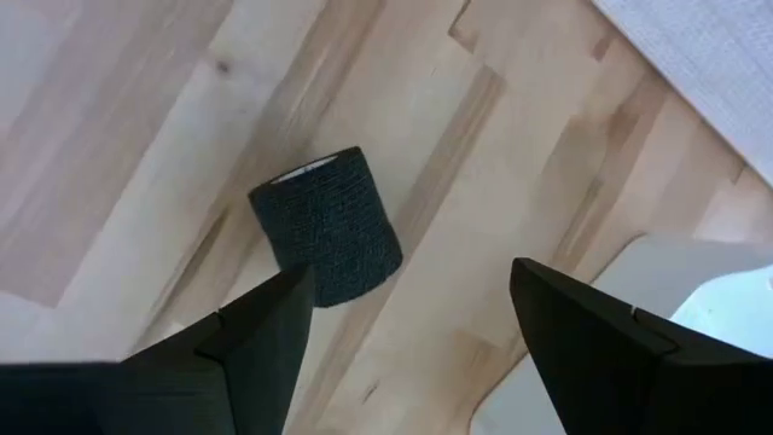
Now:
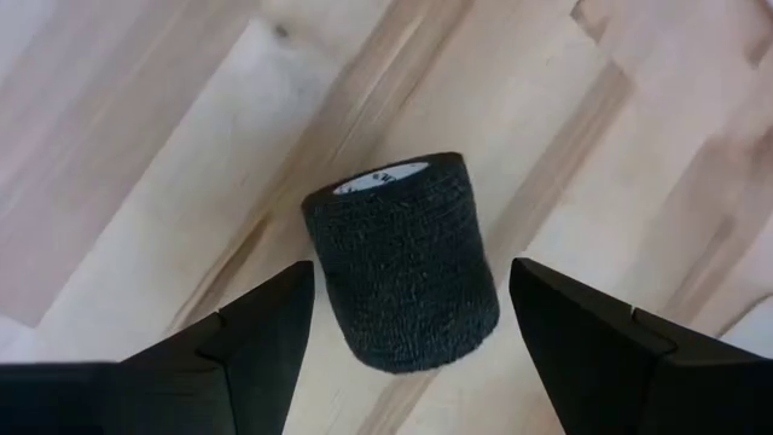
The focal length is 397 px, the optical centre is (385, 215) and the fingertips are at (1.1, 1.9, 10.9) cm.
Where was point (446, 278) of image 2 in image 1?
[351, 234]
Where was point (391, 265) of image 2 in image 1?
[310, 228]
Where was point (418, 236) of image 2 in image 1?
[327, 206]
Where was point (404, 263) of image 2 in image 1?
[319, 226]
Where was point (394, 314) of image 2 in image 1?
[318, 264]
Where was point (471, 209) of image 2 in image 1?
[369, 184]
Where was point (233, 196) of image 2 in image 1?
[198, 196]
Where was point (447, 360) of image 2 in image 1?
[360, 293]
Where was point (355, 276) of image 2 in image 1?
[288, 239]
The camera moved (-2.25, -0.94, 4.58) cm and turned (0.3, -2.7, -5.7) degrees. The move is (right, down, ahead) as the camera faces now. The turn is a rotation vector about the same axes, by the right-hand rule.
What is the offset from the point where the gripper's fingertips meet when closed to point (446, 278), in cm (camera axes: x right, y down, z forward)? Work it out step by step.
Match in image 1: (351, 234)
Lens distortion: small
Without the rotation = (351, 234) rotated by (-0.3, 2.7, 5.7) degrees = (368, 233)
Parallax in x = 368 - 446 = -78 px
Pixels from centre = 368 - 385 = -17 px
Depth = (focal length · move right - pixels from centre · move ahead) / parallax = (397 · (-2.25) - (-17) · 4.58) / (-78) = (-893.25 - (-77.86)) / (-78) = -815.39 / (-78) = 10.5 cm
Right of the camera = (x - centre x) · depth / focal length = (446 - 385) · 10.5 / 397 = 1.6 cm
Down from the camera = (y - centre y) · depth / focal length = (278 - 215) · 10.5 / 397 = 1.7 cm
Offset = (right, down, depth) - fingertips = (1.6, 1.7, 10.5) - (1.1, 1.9, 10.9) = (0.5, -0.2, -0.4) cm
Between the fingers? yes
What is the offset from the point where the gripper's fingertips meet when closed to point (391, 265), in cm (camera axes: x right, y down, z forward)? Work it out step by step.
Match in image 1: (310, 228)
Lens distortion: small
Without the rotation = (310, 228) rotated by (-0.3, 2.7, 5.7) degrees = (328, 223)
Parallax in x = 328 - 391 = -63 px
Pixels from centre = 328 - 385 = -57 px
Depth = (focal length · move right - pixels from centre · move ahead) / parallax = (397 · (-2.25) - (-57) · 4.58) / (-63) = (-893.25 - (-261.06)) / (-63) = -632.19 / (-63) = 10.0 cm
Right of the camera = (x - centre x) · depth / focal length = (391 - 385) · 10.0 / 397 = 0.2 cm
Down from the camera = (y - centre y) · depth / focal length = (265 - 215) · 10.0 / 397 = 1.3 cm
Offset = (right, down, depth) - fingertips = (0.2, 1.3, 10.0) - (1.1, 1.9, 10.9) = (-0.9, -0.6, -0.9) cm
Between the fingers? yes
